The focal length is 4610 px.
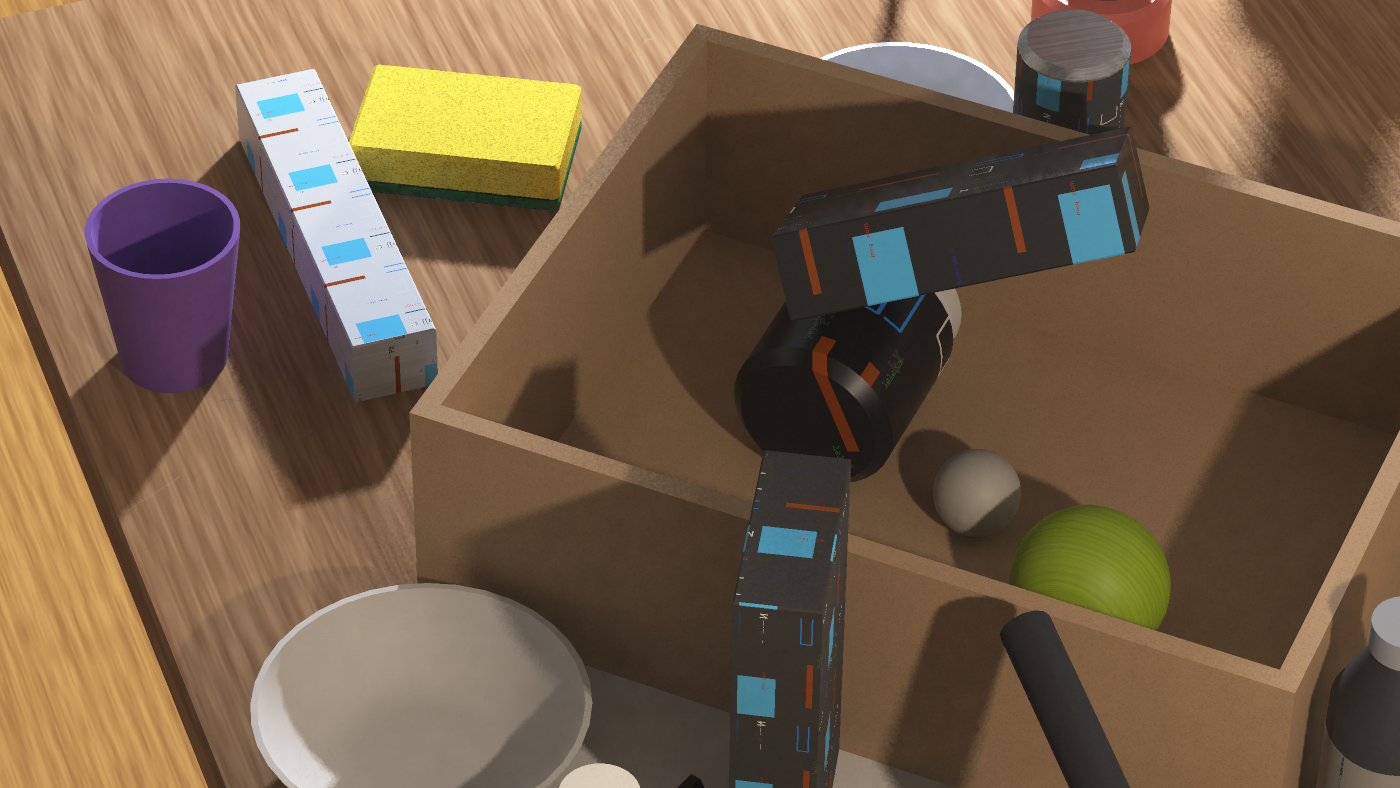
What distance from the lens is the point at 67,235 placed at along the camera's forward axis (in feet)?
7.374

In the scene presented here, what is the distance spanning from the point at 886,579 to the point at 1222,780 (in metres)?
0.162

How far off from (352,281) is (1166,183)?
1.262ft

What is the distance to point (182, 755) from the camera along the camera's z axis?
9.363ft

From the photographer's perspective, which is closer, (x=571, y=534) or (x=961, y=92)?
(x=571, y=534)

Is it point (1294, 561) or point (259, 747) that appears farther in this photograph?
point (1294, 561)

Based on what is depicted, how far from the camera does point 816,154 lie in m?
2.187

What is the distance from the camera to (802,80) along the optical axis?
2.161 m

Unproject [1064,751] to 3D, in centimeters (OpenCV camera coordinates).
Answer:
(14.4, 14.1, 182.1)

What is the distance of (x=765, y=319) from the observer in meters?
2.201

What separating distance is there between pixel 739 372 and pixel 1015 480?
13.5 centimetres

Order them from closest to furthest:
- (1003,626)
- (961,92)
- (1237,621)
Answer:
(1003,626) < (1237,621) < (961,92)

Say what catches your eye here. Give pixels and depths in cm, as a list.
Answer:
- cup [167,279]: 210.3 cm
- sponge [467,136]: 226.3 cm

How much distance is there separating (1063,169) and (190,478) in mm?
432

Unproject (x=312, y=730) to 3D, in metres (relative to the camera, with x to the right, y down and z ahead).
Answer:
(-0.167, 0.145, 1.988)

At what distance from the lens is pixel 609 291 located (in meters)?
2.144

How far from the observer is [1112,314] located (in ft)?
7.124

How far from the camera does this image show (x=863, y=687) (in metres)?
1.965
